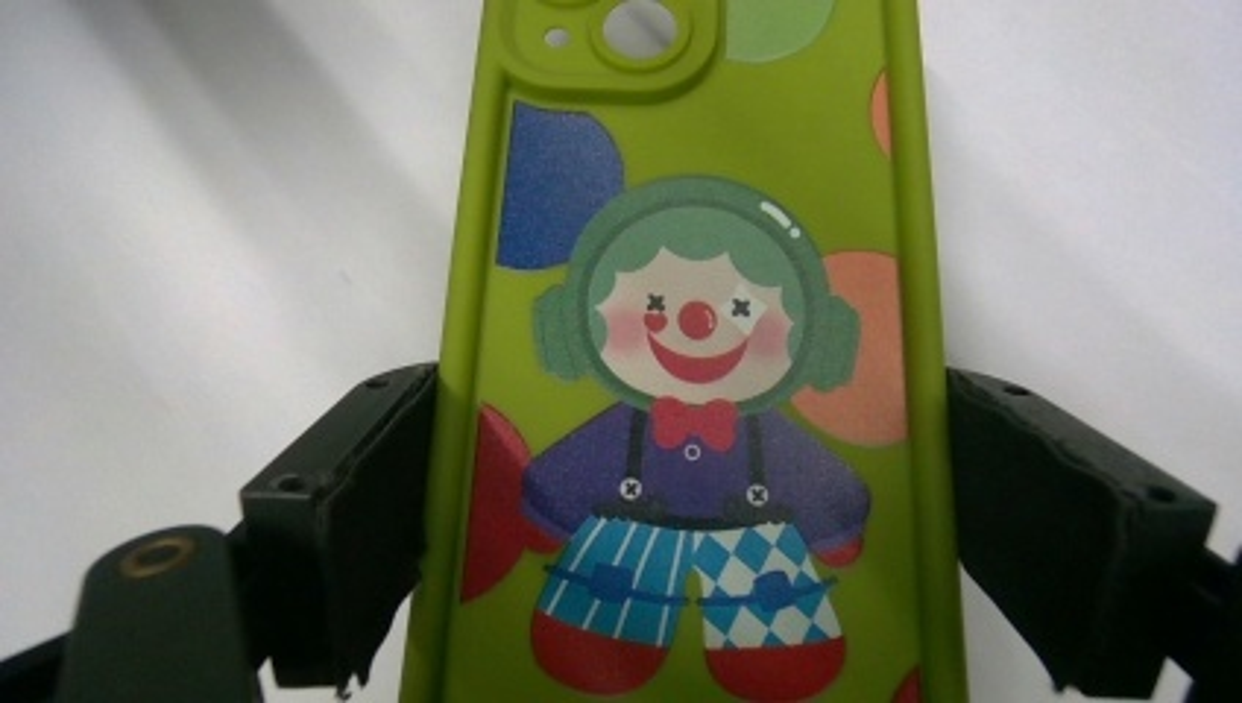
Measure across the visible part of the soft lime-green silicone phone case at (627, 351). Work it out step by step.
Actual span ~ 6.5 cm
Opposite edges: (443, 351), (938, 351)
Apparent span = 938 - 443 = 495 px
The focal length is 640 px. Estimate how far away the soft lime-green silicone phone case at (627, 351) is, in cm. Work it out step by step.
Distance from the camera = focal length * actual span / apparent span = 640 * 6.5 / 495 = 8.4 cm
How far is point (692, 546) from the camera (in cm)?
7.8
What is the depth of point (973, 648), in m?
0.102
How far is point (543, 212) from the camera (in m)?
0.090
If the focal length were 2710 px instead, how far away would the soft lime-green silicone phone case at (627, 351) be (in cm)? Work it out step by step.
Distance from the camera = focal length * actual span / apparent span = 2710 * 6.5 / 495 = 35.6 cm
